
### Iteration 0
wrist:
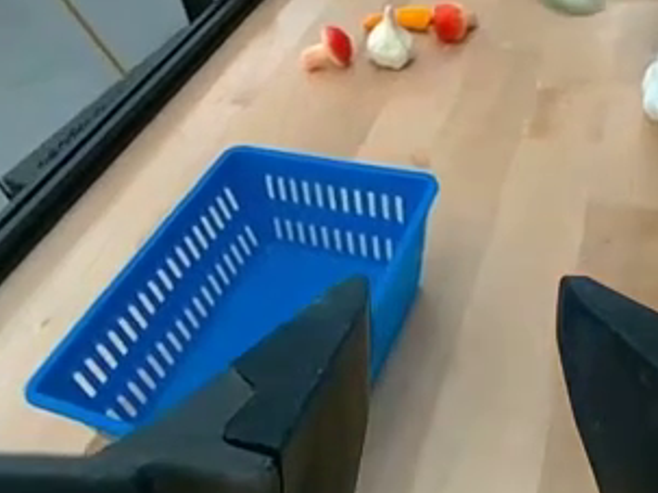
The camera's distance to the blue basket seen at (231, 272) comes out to 36.0 centimeters.

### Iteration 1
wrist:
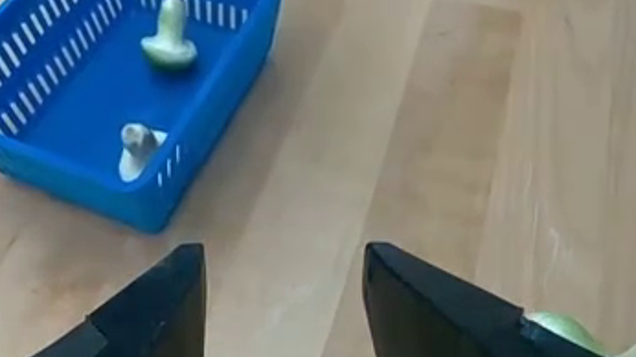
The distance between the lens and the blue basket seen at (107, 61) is 30.7 centimeters.
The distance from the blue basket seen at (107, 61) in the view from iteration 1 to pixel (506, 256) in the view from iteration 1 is 21.6 centimeters.

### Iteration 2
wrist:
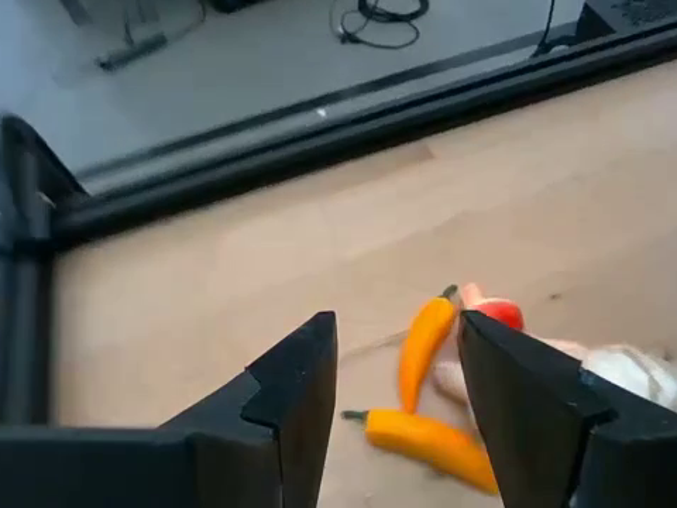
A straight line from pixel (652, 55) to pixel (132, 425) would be 37.0 centimeters long.

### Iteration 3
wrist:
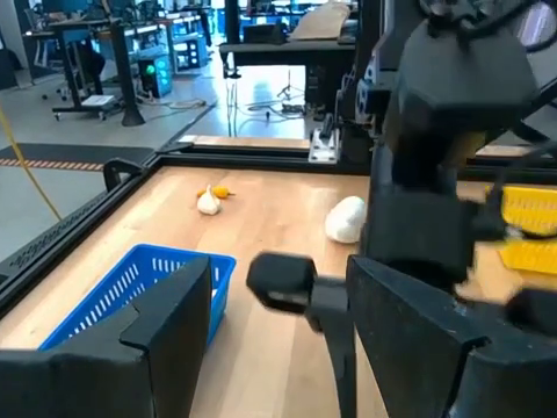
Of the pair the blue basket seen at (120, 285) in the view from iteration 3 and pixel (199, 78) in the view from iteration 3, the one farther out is pixel (199, 78) in the view from iteration 3.
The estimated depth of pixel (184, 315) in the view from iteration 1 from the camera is 8.1 centimeters.
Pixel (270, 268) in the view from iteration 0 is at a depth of 36.8 centimeters.
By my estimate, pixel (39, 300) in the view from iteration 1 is 23.0 centimeters from the camera.
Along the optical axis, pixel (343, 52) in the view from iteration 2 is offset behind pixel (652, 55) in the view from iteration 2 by 148.5 centimeters.
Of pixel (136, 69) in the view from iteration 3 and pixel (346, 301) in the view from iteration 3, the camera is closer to pixel (346, 301) in the view from iteration 3.
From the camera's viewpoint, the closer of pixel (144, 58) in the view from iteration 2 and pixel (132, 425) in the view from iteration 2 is pixel (132, 425) in the view from iteration 2.
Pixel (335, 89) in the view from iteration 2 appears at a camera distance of 165.1 centimeters.
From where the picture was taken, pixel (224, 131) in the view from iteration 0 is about 47.1 centimeters away.
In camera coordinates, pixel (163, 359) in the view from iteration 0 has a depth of 32.7 centimeters.
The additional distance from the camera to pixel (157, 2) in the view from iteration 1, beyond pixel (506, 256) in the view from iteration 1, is 6.8 centimeters.
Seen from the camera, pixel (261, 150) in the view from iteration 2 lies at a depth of 26.5 centimeters.
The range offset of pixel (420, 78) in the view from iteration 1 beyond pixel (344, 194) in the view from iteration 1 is 4.2 centimeters.
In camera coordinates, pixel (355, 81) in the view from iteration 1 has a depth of 30.7 centimeters.
